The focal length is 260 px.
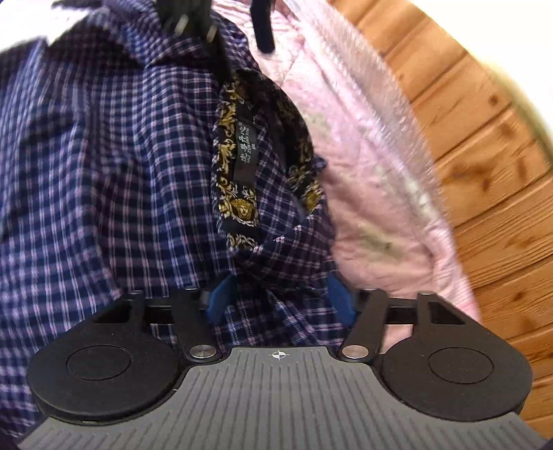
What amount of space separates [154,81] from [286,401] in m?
0.268

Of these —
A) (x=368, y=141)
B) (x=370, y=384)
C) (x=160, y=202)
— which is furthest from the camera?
(x=368, y=141)

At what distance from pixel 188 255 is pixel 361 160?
0.251 meters

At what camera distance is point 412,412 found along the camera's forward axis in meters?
0.038

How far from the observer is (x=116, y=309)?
7.3 centimetres

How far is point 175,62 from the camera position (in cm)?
21.4

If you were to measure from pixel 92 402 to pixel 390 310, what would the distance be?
92 mm

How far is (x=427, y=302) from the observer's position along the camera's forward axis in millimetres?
81

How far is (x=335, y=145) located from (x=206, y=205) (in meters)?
0.228

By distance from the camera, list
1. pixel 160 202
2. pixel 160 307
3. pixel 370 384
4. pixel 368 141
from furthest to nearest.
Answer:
pixel 368 141, pixel 160 202, pixel 160 307, pixel 370 384

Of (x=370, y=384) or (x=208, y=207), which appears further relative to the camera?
(x=208, y=207)

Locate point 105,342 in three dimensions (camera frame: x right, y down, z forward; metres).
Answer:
(-0.048, 0.031, 0.054)

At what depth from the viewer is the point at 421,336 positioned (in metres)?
0.060

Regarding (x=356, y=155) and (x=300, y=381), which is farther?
(x=356, y=155)

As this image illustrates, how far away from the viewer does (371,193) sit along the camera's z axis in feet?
1.046

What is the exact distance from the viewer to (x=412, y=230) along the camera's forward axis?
0.292 m

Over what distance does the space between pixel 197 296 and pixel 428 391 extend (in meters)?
0.080

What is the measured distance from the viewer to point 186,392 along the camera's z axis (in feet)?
0.147

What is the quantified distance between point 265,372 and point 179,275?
13.6cm

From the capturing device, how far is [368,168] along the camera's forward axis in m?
0.319

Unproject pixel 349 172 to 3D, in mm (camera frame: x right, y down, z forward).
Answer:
(89, -74, 334)

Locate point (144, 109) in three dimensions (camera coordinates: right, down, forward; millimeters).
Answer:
(-125, -107, 195)
